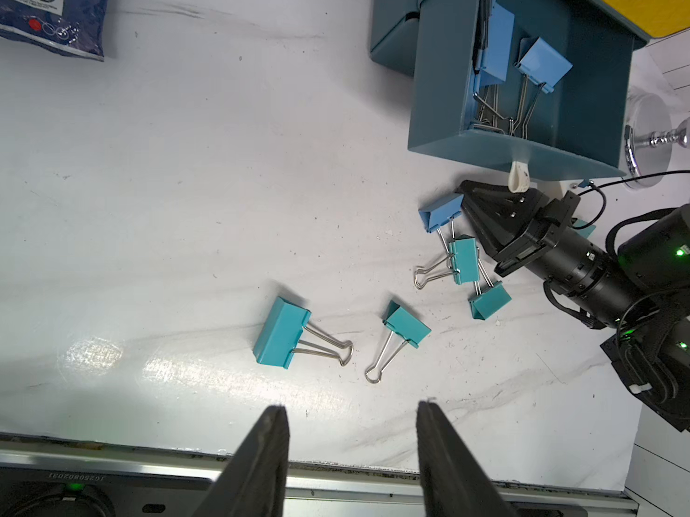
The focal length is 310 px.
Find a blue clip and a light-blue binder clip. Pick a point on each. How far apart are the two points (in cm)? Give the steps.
Blue clip: pixel (541, 64), depth ≈ 28.7 cm
Light-blue binder clip: pixel (286, 325), depth ≈ 27.2 cm
Offset in the image plane ≈ 31.8 cm
Depth offset = 28.7 − 27.2 = 1.5 cm
Distance = √(offset in the image plane² + depth offset²) = √(31.8² + 1.5²) = 31.8 cm
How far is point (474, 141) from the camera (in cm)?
20.9
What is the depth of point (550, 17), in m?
0.30
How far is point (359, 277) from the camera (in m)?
0.32
